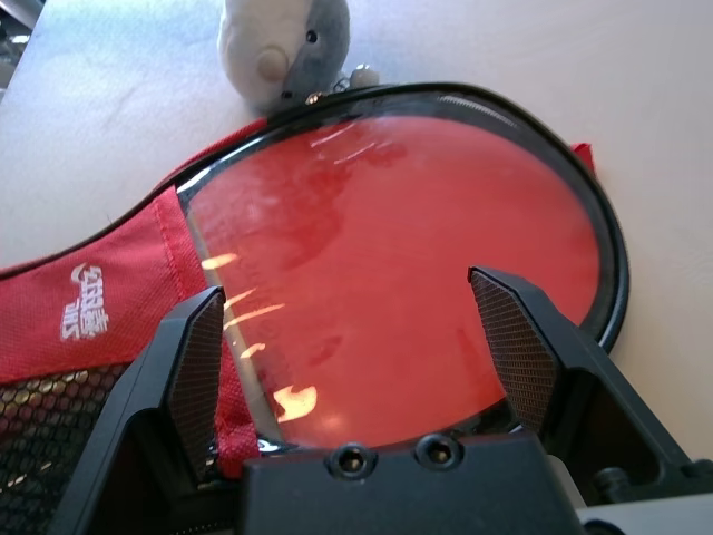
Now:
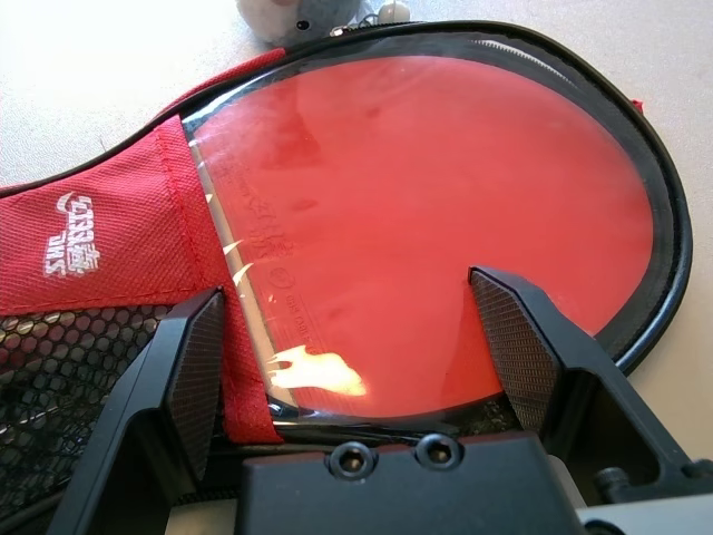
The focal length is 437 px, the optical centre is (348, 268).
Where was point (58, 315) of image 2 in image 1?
[73, 375]
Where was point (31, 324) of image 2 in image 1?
[51, 384]
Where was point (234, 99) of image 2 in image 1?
[223, 169]
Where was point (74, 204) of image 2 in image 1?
[86, 274]
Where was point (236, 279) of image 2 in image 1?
[229, 328]
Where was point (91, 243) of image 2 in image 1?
[101, 308]
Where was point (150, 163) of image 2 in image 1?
[151, 232]
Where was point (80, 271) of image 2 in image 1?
[92, 334]
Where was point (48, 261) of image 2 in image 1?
[64, 327]
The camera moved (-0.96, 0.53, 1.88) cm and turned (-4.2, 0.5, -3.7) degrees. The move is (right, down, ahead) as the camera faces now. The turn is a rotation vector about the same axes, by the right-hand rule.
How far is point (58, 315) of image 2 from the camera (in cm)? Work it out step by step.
Same point in image 1: (73, 375)
Lens distortion: small
Corrected for the turn = (73, 375) rotated by (4.2, -0.5, 3.7) degrees = (66, 324)
Disparity in y = 324 - 315 = 9 px, too small to triangulate
Depth by eye ≈ 12.1 cm
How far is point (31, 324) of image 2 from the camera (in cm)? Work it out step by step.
Same point in image 1: (51, 384)
Lens distortion: small
Corrected for the turn = (51, 384) rotated by (4.2, -0.5, 3.7) degrees = (44, 332)
Disparity in x = 44 - 31 = 13 px
Pixels from centre = 44 - 348 = -304 px
Depth = (focal length * move right - pixels from centre * move ahead) / disparity = (437 * (-0.96) - (-304) * 1.88) / 13 = (-419.52 - (-571.52)) / 13 = 152 / 13 = 11.7 cm
